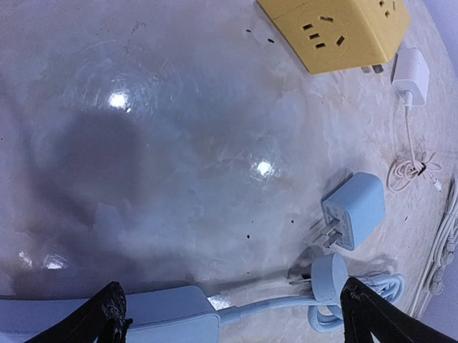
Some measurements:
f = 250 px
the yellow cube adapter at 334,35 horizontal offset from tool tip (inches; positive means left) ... -2.0
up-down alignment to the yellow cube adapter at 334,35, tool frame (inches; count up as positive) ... 4.0
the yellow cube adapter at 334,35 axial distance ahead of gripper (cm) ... 6.4
